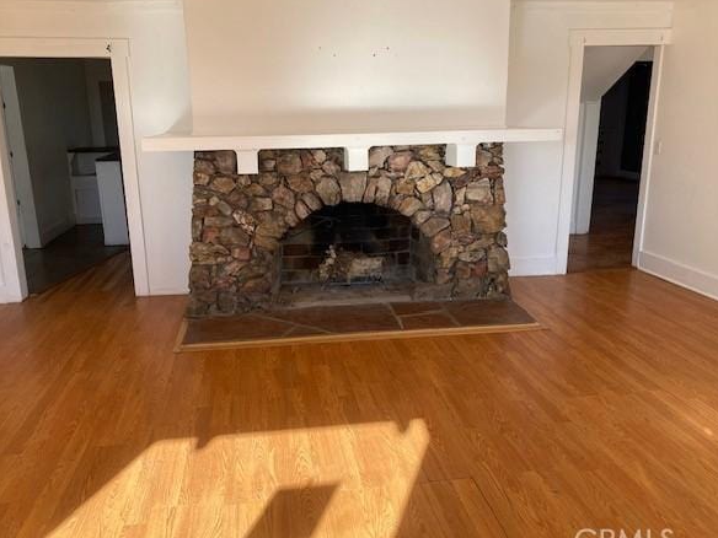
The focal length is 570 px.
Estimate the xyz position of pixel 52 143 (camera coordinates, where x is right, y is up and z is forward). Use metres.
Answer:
(-3.60, 1.48, 6.62)

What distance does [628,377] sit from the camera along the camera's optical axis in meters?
3.04

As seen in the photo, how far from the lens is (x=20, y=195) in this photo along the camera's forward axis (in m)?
5.94

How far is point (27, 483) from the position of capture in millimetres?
2207

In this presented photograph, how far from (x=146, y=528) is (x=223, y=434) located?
2.00 ft

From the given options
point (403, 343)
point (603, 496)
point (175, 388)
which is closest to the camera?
point (603, 496)

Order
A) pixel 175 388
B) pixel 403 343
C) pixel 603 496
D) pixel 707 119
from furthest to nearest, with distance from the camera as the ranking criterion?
pixel 707 119
pixel 403 343
pixel 175 388
pixel 603 496

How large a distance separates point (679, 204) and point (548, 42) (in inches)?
65.7

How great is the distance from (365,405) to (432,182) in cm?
183

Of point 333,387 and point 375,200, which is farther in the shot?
point 375,200

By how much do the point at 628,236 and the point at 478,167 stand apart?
3.18 metres

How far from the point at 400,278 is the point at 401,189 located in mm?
979

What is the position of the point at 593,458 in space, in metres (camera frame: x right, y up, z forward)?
(0.95, -0.77, 2.35)

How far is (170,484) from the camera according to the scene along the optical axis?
221 cm

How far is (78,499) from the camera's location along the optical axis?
212cm

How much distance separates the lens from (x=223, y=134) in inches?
146

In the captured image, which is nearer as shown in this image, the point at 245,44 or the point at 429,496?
the point at 429,496

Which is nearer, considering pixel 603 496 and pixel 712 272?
pixel 603 496

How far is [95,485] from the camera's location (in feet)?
7.20

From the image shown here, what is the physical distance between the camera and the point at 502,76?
399cm

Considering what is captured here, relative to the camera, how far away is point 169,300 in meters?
4.39

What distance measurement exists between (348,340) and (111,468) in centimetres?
160

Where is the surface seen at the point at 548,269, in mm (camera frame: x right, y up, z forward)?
(1638, -5, 4940)
